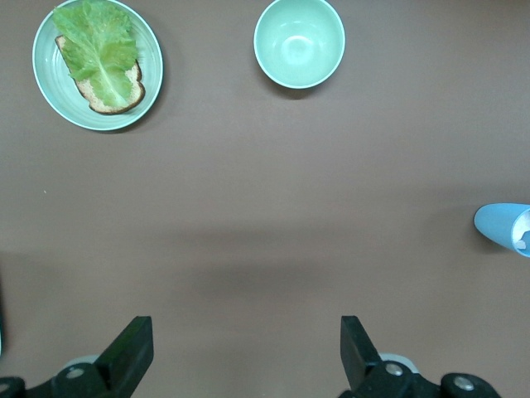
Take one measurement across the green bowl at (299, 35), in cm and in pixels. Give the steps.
Actual size: about 13.6 cm
Edge pixels: (254, 44), (344, 44)
Size in pixels = 344 - 254 = 90 px
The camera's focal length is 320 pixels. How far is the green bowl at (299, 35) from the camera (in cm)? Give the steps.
Depth = focal length * actual size / size in pixels = 320 * 13.6 / 90 = 48.4 cm
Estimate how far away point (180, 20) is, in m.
0.513
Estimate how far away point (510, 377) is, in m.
0.614
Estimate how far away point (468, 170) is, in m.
0.557
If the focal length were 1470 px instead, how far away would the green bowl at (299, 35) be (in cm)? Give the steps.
Depth = focal length * actual size / size in pixels = 1470 * 13.6 / 90 = 222.1 cm
